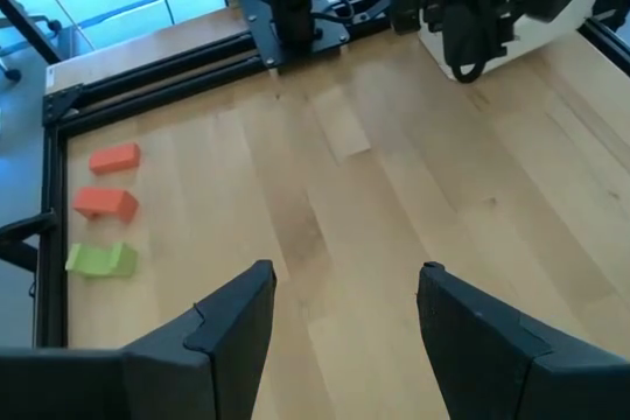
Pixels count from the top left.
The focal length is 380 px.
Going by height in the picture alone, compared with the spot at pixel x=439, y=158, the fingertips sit lower.
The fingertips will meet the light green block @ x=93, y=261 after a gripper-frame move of 0.25 meters left, 0.14 meters down and 0.28 meters forward.
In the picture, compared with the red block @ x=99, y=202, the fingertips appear lower.
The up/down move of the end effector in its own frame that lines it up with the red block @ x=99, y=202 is 0.08 meters down.
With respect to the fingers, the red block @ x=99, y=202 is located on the left.
